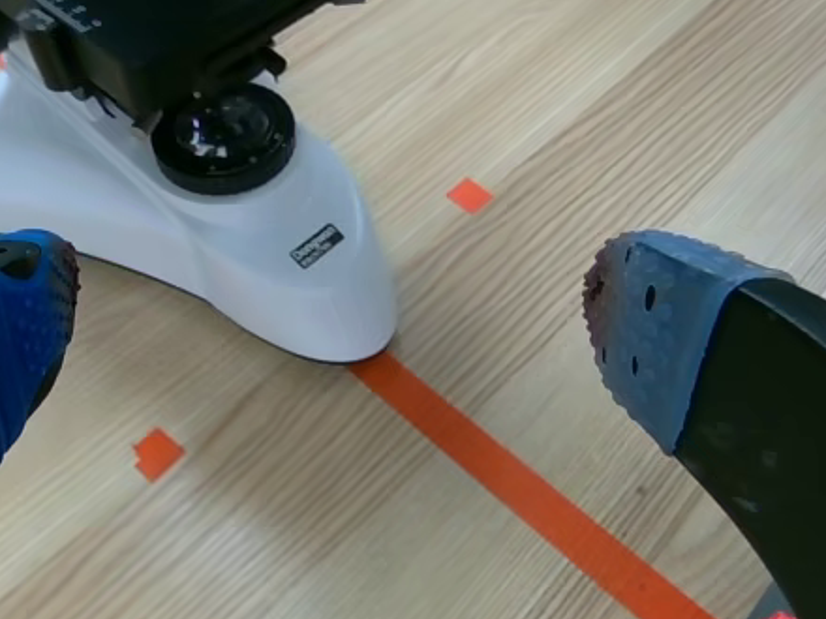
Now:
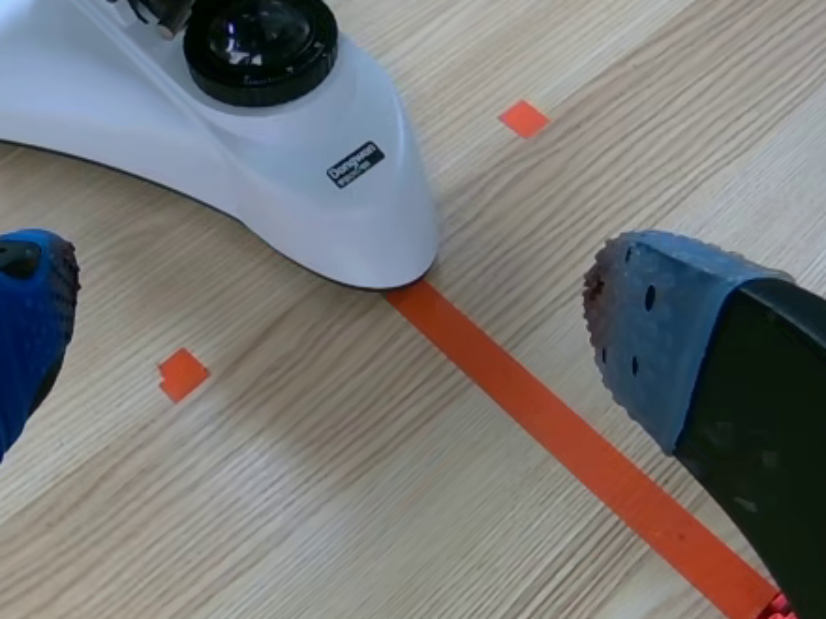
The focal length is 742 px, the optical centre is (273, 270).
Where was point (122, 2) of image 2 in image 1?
[92, 100]
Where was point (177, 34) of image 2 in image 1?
[147, 132]
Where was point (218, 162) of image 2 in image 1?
[187, 247]
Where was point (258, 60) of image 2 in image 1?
[222, 152]
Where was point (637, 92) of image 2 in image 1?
[570, 168]
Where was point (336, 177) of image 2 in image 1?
[300, 258]
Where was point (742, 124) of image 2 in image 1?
[666, 195]
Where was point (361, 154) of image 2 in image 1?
[322, 236]
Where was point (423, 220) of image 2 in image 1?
[382, 295]
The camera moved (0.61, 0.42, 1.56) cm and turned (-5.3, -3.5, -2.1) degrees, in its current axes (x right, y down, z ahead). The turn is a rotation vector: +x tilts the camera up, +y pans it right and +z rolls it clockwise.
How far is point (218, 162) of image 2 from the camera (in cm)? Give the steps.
Same point in image 1: (187, 247)
Lens distortion: small
Without the rotation = (187, 247) rotated by (5.3, 3.5, 2.1) degrees = (234, 176)
Shift in x = 234 - 218 = 16 px
Pixels from centre = 234 - 273 = -39 px
Depth = (focal length · move right - pixels from centre · move ahead) / shift = (742 · 0.61 - (-39) · 1.56) / 16 = (452.62 - (-60.84)) / 16 = 513.46 / 16 = 32.1 cm
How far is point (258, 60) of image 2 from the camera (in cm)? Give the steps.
Same point in image 1: (222, 152)
Lens distortion: small
Without the rotation = (222, 152) rotated by (5.3, 3.5, 2.1) degrees = (273, 80)
Shift in y = 80 - 60 = 20 px
Pixels from centre = 80 - 270 = -190 px
Depth = (focal length · move down - pixels from centre · move ahead) / shift = (742 · 0.42 - (-190) · 1.56) / 20 = (311.64 - (-296.4)) / 20 = 608.04 / 20 = 30.4 cm
